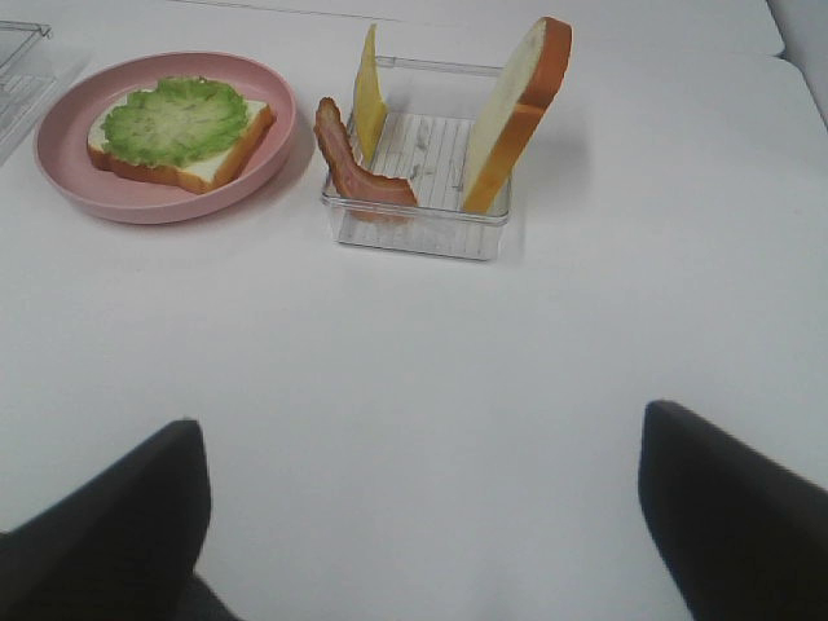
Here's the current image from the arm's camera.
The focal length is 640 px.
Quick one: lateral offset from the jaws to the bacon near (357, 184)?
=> 0.033 m to the left, approximately.
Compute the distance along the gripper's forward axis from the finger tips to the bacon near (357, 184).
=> 0.362 m ahead.
